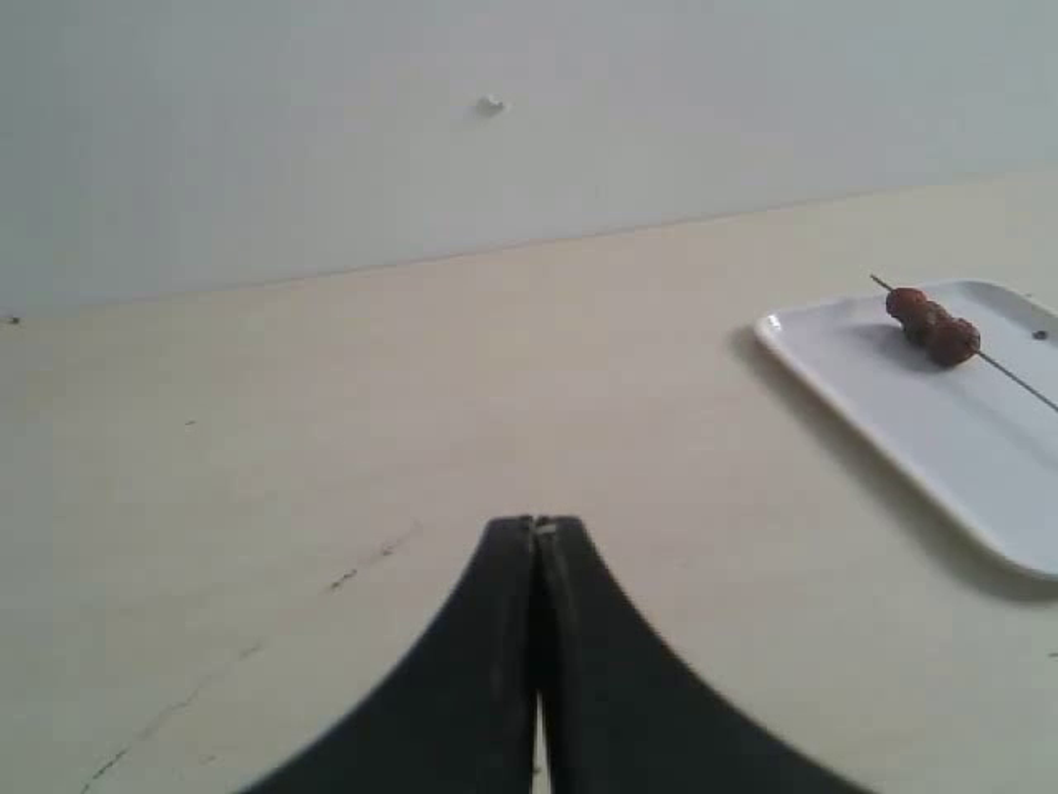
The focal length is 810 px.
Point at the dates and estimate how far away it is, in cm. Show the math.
Pixel: (934, 325)
Edges: (918, 346), (943, 308)
Size in the image = √((943 - 918)² + (346 - 308)²) = 45 px
Real size ≈ 2.9 cm
Depth = focal length × real size / size in the image = 810 × 2.9 / 45 = 52.2 cm
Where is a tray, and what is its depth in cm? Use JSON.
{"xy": [928, 424], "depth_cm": 44.4}
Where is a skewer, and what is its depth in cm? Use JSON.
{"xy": [1014, 377], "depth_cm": 47.1}
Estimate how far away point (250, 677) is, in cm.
33.4
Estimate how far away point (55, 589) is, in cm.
38.6
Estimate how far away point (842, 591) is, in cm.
35.2
